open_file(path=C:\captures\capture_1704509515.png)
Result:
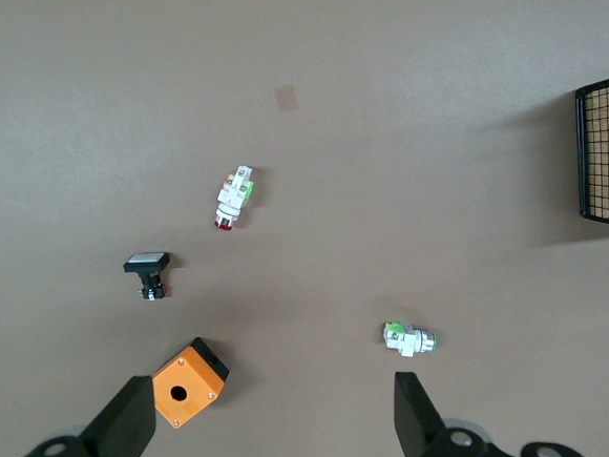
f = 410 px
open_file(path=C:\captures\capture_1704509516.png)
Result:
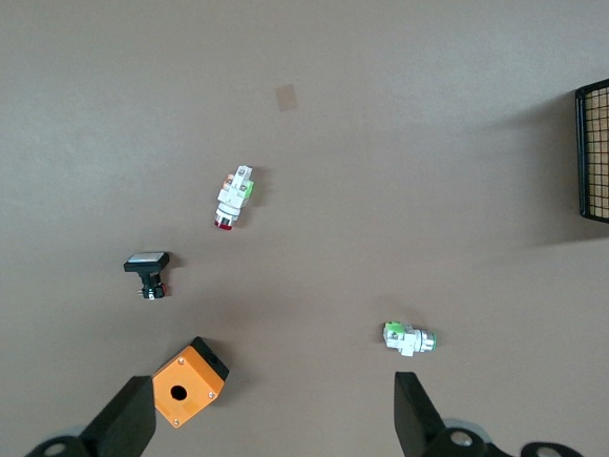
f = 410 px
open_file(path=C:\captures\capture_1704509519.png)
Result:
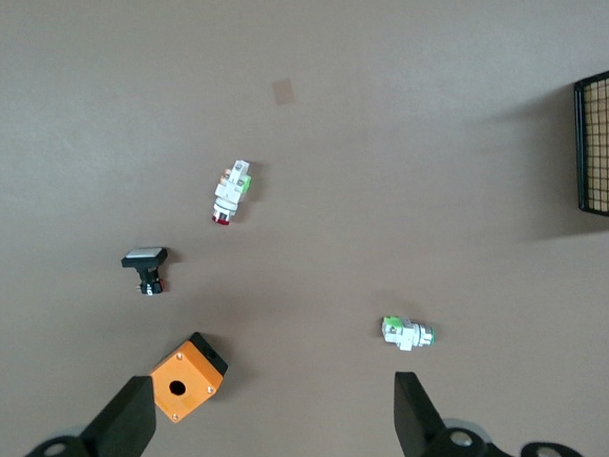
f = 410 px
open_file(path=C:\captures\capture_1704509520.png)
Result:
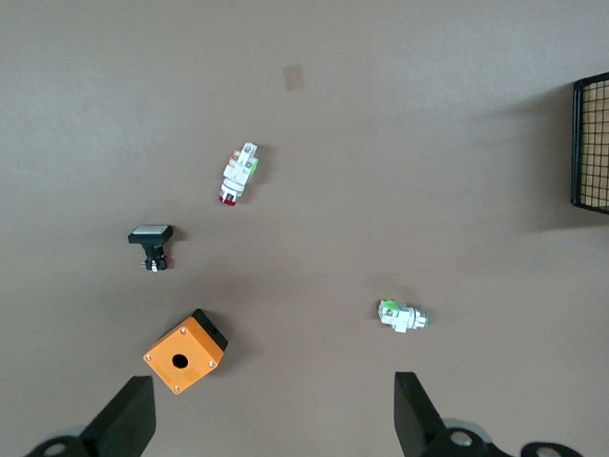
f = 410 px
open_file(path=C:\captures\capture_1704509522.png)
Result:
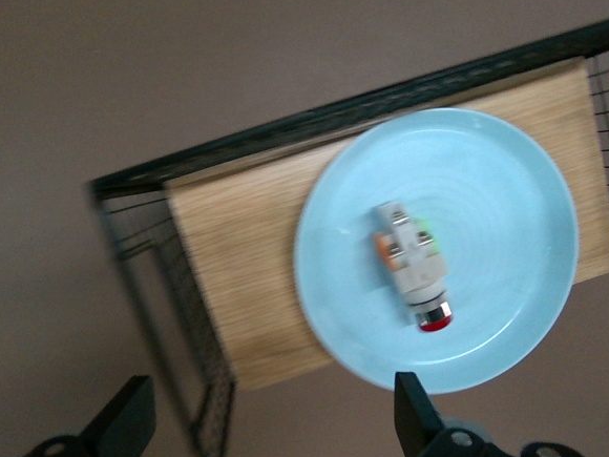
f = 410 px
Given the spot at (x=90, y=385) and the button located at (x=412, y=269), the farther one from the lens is the spot at (x=90, y=385).
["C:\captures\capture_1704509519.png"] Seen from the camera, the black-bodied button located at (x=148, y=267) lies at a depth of 20.6 inches.
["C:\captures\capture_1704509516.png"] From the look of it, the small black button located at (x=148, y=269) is 20.5 inches from the camera.
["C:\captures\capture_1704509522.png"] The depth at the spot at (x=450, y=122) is 10.0 inches.
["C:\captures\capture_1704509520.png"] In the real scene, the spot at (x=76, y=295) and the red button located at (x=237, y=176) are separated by 12.4 inches, point to point.
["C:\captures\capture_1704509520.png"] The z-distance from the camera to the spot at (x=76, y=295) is 23.4 inches.
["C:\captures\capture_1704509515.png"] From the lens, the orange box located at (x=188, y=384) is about 20.2 inches away.
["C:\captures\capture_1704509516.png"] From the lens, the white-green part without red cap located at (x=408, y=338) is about 20.1 inches away.
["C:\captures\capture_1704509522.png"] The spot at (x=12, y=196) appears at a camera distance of 15.5 inches.
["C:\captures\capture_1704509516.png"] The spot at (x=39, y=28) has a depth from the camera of 20.2 inches.
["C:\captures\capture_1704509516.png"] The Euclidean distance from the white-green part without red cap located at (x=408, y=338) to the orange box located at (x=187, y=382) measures 11.2 inches.
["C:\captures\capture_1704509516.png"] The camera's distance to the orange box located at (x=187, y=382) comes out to 20.2 inches.
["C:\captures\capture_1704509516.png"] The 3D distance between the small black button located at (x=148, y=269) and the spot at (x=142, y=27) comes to 12.0 inches.
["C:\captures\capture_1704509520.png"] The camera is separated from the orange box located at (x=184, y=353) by 21.1 inches.
